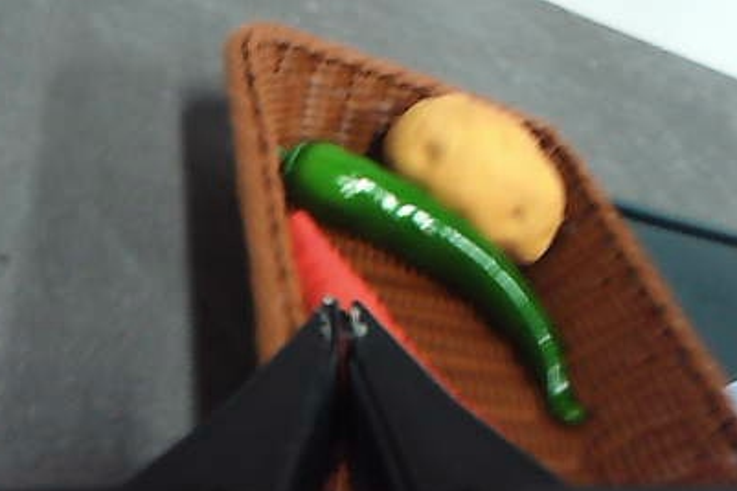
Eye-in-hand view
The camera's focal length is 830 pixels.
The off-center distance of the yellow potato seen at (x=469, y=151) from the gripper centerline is 5.6 cm to the right.
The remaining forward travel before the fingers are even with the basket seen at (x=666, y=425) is 15.6 cm.
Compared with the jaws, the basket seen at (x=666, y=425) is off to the right.
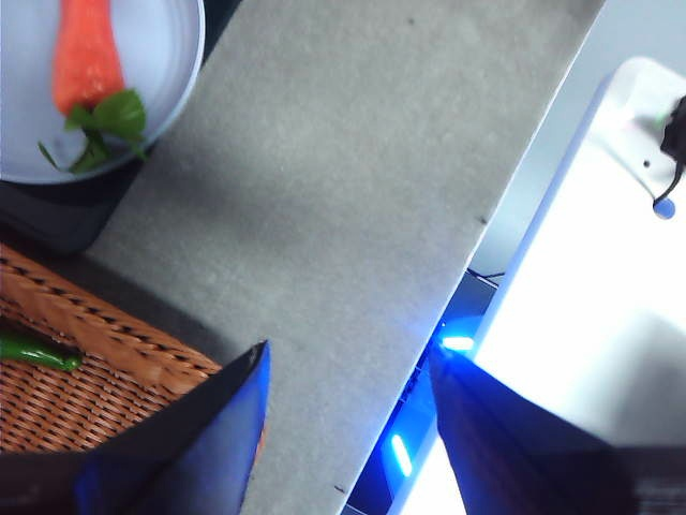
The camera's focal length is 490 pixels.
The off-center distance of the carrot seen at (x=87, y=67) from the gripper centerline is 17.6 cm to the left.
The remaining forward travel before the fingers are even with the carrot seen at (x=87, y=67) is 24.4 cm.
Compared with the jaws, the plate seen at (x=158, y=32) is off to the left.
